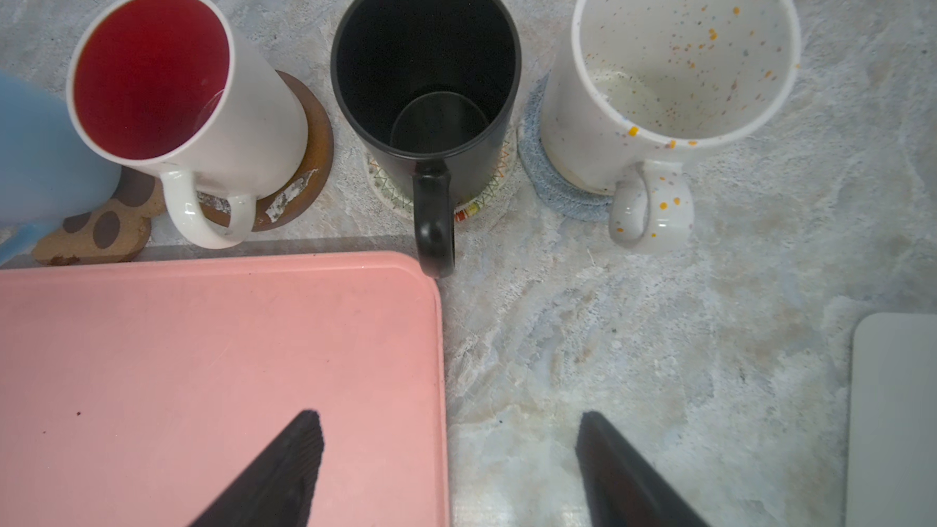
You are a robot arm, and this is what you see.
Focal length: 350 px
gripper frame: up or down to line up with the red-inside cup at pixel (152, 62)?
up
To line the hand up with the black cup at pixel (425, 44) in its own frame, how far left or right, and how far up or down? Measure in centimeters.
left 1.8 cm, up 8.6 cm
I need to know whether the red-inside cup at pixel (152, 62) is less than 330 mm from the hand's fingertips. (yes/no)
yes
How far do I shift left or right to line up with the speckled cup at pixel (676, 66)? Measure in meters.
right 0.127 m
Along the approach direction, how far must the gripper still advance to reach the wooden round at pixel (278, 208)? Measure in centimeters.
around 16.0 cm
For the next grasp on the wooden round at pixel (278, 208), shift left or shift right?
left
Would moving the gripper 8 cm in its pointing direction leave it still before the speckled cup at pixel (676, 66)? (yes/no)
yes
